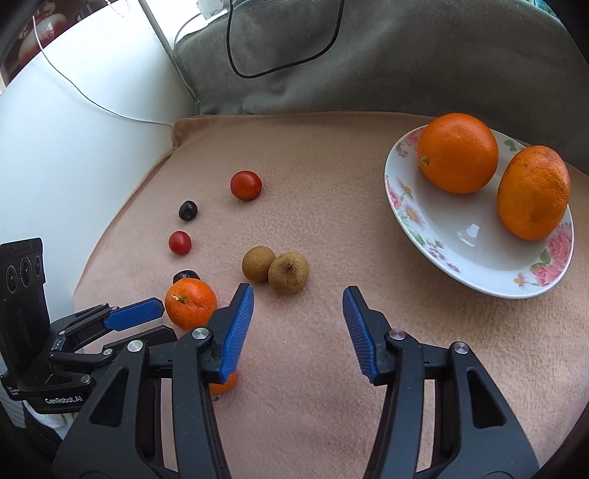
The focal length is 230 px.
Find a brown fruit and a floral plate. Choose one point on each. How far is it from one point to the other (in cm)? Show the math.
Brown fruit: at (289, 270), depth ≈ 14.2 cm
Floral plate: at (459, 231), depth ≈ 13.4 cm
Difference in the image plane ≈ 12.5 cm
Depth difference = 14.2 − 13.4 = 0.8 cm
Total distance = √(difference in the image plane² + depth difference²) = √(12.5² + 0.8²) = 12.5 cm
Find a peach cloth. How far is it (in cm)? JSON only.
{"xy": [301, 413], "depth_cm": 10.3}
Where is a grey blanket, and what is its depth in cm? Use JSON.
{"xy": [430, 77], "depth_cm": 15.5}
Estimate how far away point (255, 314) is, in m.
0.154
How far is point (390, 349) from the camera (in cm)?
6.9
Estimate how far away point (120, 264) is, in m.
0.242
